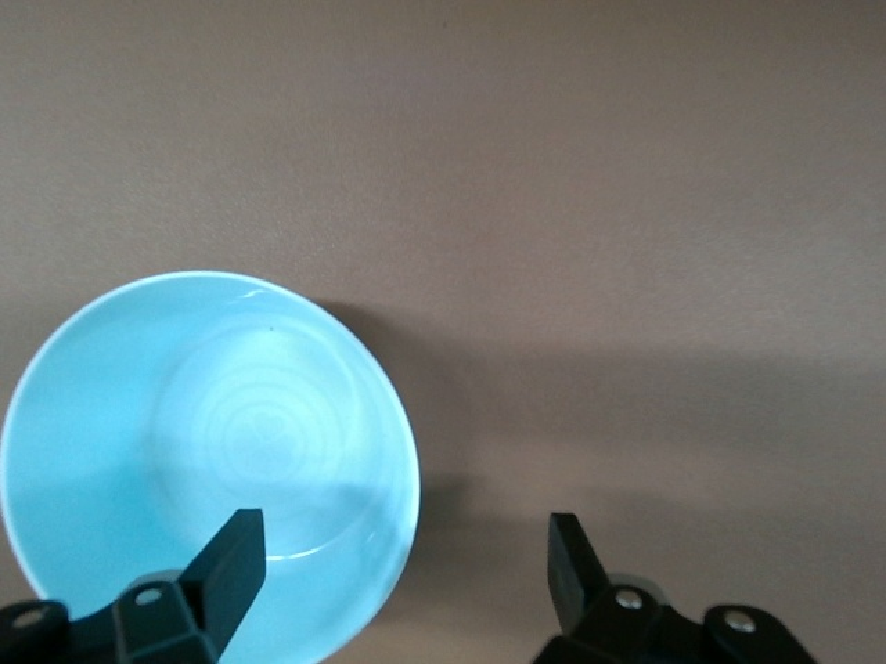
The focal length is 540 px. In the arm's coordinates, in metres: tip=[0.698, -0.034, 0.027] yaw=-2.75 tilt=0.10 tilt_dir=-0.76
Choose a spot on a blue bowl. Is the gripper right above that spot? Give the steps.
Blue bowl: pixel (195, 397)
Spot straight below the gripper: (411, 529)
Offset right in the image ≈ -0.075 m
Offset up in the image ≈ 0.038 m
Image right, in the arm's axes = (cos(yaw), sin(yaw)) = (cos(-2.75), sin(-2.75)) = (-0.924, -0.382)
Image up, in the arm's axes = (-sin(yaw), cos(yaw)) = (0.382, -0.924)
Move = offset right * image right + offset up * image up = -0.075 * (-0.924, -0.382) + 0.038 * (0.382, -0.924) = (0.084, -0.006) m
Target = tip + move = (0.698, -0.034) + (0.084, -0.006) = (0.782, -0.040) m
Length of the move = sqrt(0.084^2 + (-0.006)^2) = 0.084 m
Lined up (within 0.02 m)? 0.084 >= 0.02, so no
